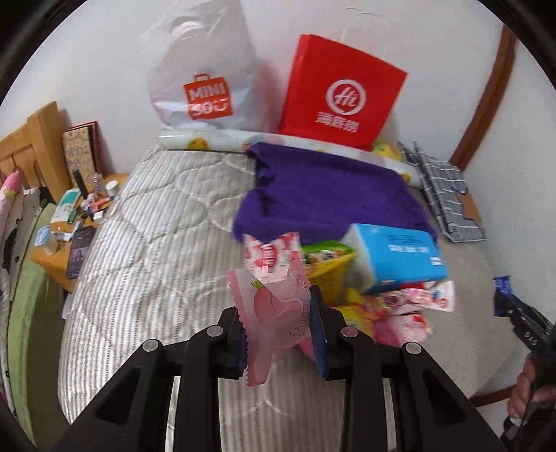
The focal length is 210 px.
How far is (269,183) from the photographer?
352 mm

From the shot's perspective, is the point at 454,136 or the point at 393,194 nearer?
the point at 393,194

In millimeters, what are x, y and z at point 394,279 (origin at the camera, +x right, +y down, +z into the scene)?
(128, 48, 219)

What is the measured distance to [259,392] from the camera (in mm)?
167

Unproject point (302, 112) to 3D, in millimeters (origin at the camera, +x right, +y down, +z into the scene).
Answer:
(43, -266, 402)

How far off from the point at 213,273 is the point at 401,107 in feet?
2.151

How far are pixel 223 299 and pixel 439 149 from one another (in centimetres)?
83.4

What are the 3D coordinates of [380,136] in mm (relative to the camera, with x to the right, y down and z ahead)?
(302, -308, 559)

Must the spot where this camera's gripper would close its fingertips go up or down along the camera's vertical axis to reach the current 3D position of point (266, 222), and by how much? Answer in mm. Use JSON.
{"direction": "up", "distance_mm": 52}

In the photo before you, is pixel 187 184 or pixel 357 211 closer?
pixel 187 184

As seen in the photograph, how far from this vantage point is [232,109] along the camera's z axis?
1.143ft

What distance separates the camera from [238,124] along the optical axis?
14.88 inches

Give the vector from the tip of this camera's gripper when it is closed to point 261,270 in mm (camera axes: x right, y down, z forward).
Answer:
(-24, 4, 110)

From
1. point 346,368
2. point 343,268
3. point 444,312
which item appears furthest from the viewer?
point 444,312

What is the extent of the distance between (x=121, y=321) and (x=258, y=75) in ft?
1.452

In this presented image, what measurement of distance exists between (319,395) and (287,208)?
0.853ft

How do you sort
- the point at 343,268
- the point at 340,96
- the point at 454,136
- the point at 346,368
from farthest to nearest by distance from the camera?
the point at 454,136 > the point at 340,96 > the point at 343,268 > the point at 346,368

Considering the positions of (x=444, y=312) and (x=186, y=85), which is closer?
(x=444, y=312)

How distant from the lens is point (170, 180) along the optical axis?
323mm

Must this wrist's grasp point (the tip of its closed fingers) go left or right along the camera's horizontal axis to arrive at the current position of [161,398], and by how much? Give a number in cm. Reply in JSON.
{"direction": "left", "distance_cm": 3.9}

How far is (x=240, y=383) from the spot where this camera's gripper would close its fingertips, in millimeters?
120

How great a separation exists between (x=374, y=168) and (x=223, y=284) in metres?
0.403

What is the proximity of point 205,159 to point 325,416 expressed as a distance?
1.452 ft

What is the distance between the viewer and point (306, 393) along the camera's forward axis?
0.571 feet

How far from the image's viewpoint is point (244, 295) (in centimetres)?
10.1

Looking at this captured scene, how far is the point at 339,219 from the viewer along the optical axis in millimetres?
339

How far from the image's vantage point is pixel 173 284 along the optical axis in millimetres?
218
